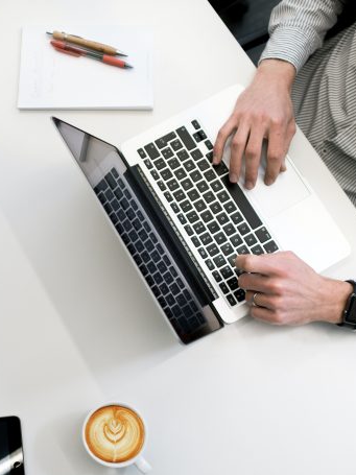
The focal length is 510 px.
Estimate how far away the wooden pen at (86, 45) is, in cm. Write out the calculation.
Edges: (47, 32), (126, 55)
Physical span parallel to the image plane ≈ 14.0 cm
Span in pixels = √((126 - 47)² + (55 - 32)²) = 82 px
Distance from the camera = focal length · physical span / span in pixels = 510 · 14.0 / 82 = 87.1 cm
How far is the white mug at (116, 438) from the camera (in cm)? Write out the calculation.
Edges: (116, 403), (116, 468)
Physical span parallel to the image plane ≈ 9.0 cm
Span in pixels = 468 - 403 = 65 px
Distance from the camera = focal length · physical span / span in pixels = 510 · 9.0 / 65 = 70.6 cm
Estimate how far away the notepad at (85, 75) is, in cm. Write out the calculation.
Edges: (19, 67), (153, 67)
Physical span parallel to the image plane ≈ 23.0 cm
Span in pixels = 153 - 19 = 134 px
Distance from the camera = focal length · physical span / span in pixels = 510 · 23.0 / 134 = 87.5 cm
